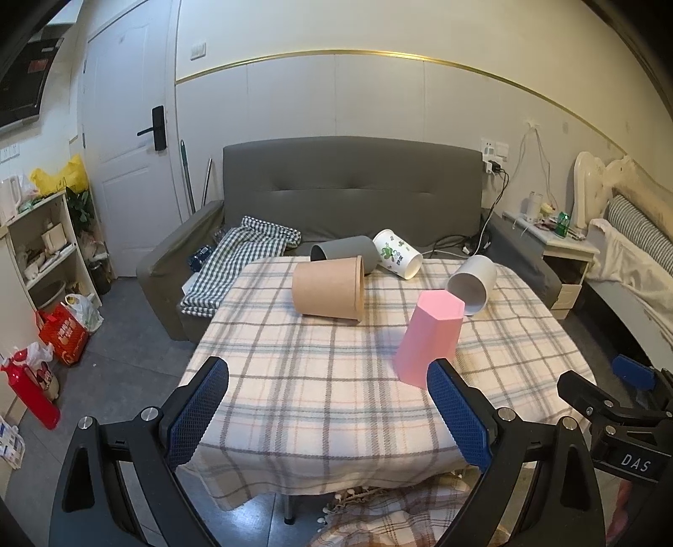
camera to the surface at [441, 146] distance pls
89.3 centimeters

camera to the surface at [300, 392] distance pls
26.0 centimeters

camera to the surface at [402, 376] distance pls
26.7 centimeters

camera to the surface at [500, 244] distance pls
85.7 centimeters

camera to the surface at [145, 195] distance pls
116.4 centimeters

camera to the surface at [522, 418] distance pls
20.1 centimeters

